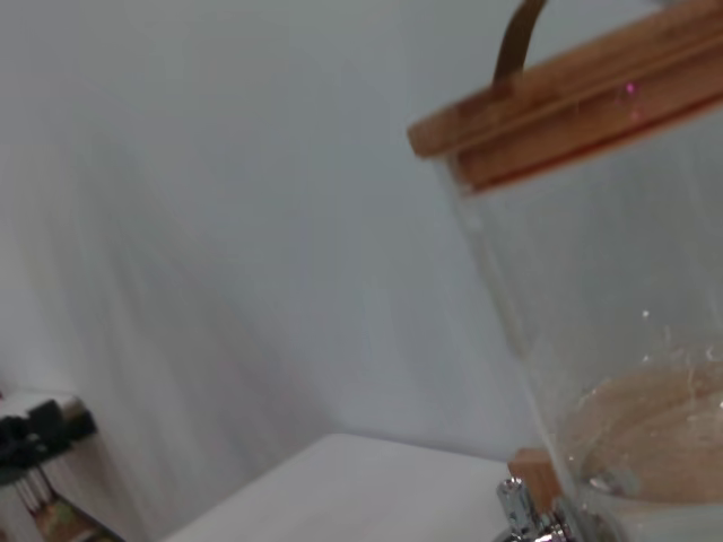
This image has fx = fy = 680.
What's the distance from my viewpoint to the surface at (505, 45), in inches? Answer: 10.8 in.
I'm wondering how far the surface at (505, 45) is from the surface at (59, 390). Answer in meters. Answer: 2.231 m.
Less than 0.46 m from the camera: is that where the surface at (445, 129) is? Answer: Yep.
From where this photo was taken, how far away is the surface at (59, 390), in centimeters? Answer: 219.4 cm.
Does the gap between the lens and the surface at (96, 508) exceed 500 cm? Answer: Nope.
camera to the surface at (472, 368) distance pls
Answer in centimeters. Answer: 66.2 cm.
